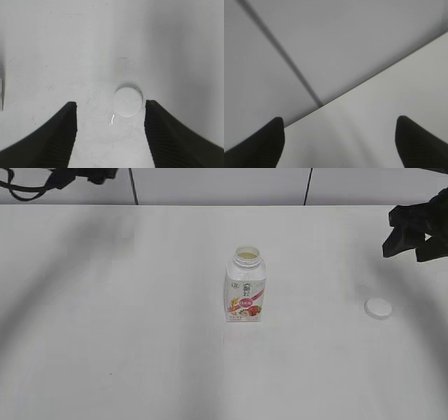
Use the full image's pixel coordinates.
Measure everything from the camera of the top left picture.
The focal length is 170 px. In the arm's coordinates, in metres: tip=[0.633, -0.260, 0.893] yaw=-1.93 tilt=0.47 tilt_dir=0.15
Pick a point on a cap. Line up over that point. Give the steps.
Cap: at (128, 101)
Going straight down, the gripper lands at: (129, 95)
Error right in the picture ≈ 0.000 m
Error up in the picture ≈ -0.008 m
Picture right, in the arm's axes = (cos(yaw), sin(yaw)) = (cos(-1.93), sin(-1.93)) = (-0.352, -0.936)
Picture up, in the arm's axes = (-sin(yaw), cos(yaw)) = (0.936, -0.352)
Move = error right · picture right + error up · picture up = 0.000 · (-0.352, -0.936) + (-0.008) · (0.936, -0.352) = (-0.007, 0.003) m
Goal = tip + move = (0.633, -0.260) + (-0.007, 0.003) = (0.626, -0.257) m
Distance to move = √((-0.007)² + 0.003²) = 0.008 m
Already lined up (within 0.02 m)? 0.008 < 0.02, so yes
